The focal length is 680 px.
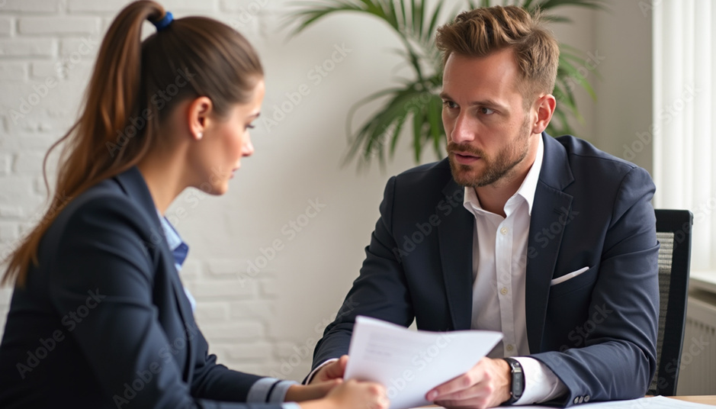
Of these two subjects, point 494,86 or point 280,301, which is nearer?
point 494,86

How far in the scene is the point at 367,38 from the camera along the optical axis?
2819 mm

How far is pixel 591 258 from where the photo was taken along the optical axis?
1.52 metres

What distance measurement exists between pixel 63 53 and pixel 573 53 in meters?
2.09

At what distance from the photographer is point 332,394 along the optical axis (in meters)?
1.00

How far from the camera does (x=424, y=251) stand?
1641mm

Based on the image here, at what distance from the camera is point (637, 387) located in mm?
1363

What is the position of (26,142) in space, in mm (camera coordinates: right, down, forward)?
(-1314, -246, 2695)

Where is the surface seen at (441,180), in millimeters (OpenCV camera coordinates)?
(213, -62, 1758)

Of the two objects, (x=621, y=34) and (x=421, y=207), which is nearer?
(x=421, y=207)

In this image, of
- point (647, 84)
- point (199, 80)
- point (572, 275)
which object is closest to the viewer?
point (199, 80)

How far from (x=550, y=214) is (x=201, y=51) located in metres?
0.92

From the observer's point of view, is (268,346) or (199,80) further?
(268,346)

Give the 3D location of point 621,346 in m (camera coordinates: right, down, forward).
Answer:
(0.53, 0.29, 1.39)

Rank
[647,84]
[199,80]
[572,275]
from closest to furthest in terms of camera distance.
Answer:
[199,80]
[572,275]
[647,84]

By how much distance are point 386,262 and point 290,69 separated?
1.35m

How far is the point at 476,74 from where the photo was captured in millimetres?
1611

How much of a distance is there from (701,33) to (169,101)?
1947mm

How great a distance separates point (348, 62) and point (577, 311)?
5.30ft

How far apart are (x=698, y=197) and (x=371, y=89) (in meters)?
1.29

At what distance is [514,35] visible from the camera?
1.65m

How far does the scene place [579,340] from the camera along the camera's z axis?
1515mm

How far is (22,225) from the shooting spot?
270cm
